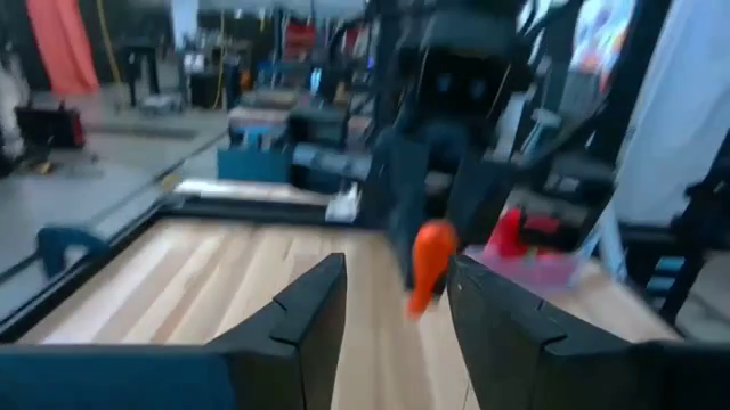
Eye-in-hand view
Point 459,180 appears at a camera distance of 7.3 inches.
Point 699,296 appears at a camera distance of 76.7 inches.
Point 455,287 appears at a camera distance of 3.8 inches.
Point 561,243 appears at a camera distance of 8.7 inches.
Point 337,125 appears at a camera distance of 8.9 inches.
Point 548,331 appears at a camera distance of 2.4 inches.
